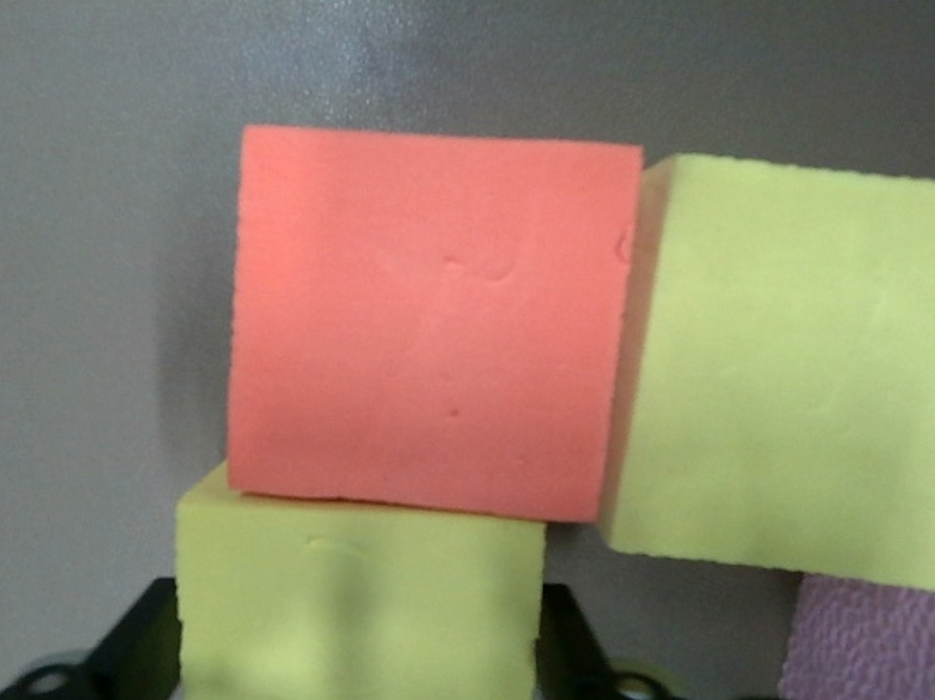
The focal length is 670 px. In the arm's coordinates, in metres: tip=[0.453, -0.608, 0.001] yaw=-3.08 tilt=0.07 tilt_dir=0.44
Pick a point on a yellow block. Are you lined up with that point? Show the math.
Yellow block: pixel (357, 642)
Going straight down, the gripper lands at: (362, 624)
Offset right in the picture ≈ 0.006 m
Offset up in the picture ≈ 0.021 m (measured parallel to the ground, though from here the point appears below the landing spot)
Picture right, in the arm's axes = (cos(yaw), sin(yaw)) = (cos(-3.08), sin(-3.08)) = (-0.998, -0.062)
Picture up, in the arm's axes = (-sin(yaw), cos(yaw)) = (0.062, -0.998)
Move = offset right × picture right + offset up × picture up = 0.006 × (-0.998, -0.062) + 0.021 × (0.062, -0.998) = (-0.005, -0.021) m
New position = tip + move = (0.453, -0.608) + (-0.005, -0.021) = (0.448, -0.629) m
Length of the move = √((-0.005)² + (-0.021)²) = 0.022 m
Lined up (within 0.02 m)? 0.022 ≥ 0.02, so no
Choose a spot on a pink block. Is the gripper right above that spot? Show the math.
Pink block: pixel (870, 676)
Going straight down, the gripper lands at: (362, 624)
Offset right in the picture ≈ 0.110 m
Offset up in the picture ≈ -0.001 m
Picture right, in the arm's axes = (cos(yaw), sin(yaw)) = (cos(-3.08), sin(-3.08)) = (-0.998, -0.062)
Picture up, in the arm's axes = (-sin(yaw), cos(yaw)) = (0.062, -0.998)
Move = offset right × picture right + offset up × picture up = 0.110 × (-0.998, -0.062) + (-0.001) × (0.062, -0.998) = (-0.110, -0.006) m
New position = tip + move = (0.453, -0.608) + (-0.110, -0.006) = (0.343, -0.614) m
Length of the move = √((-0.110)² + (-0.006)²) = 0.110 m
Lined up (within 0.02 m)? 0.110 ≥ 0.02, so no
